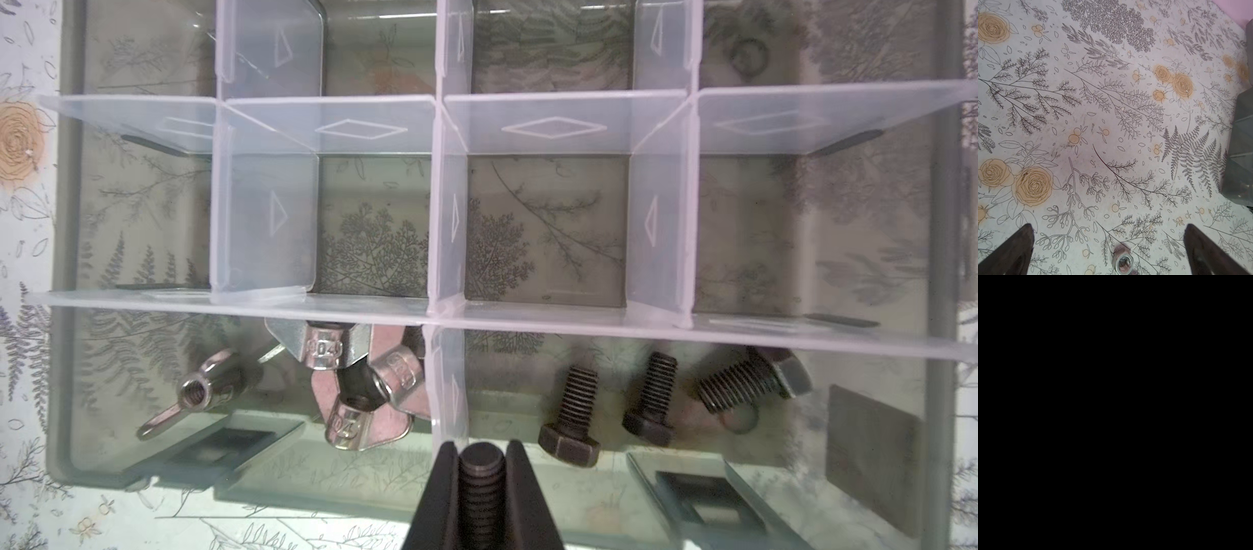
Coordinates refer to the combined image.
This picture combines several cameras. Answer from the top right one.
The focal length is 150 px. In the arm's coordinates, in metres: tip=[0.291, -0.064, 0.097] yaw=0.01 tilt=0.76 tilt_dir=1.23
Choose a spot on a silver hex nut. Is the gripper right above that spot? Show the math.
Silver hex nut: pixel (1123, 263)
Going straight down, the gripper lands at: (1083, 210)
Error right in the picture ≈ 0.048 m
Error up in the picture ≈ -0.056 m
Picture right, in the arm's axes = (cos(yaw), sin(yaw)) = (cos(0.01), sin(0.01)) = (1.000, 0.010)
Picture up, in the arm's axes = (-sin(yaw), cos(yaw)) = (-0.010, 1.000)
Move = error right × picture right + error up × picture up = 0.048 × (1.000, 0.010) + (-0.056) × (-0.010, 1.000) = (0.049, -0.056) m
Goal = tip + move = (0.291, -0.064) + (0.049, -0.056) = (0.340, -0.120) m
Distance to move = √(0.049² + (-0.056)²) = 0.074 m
Lined up (within 0.02 m)? 0.074 ≥ 0.02, so no
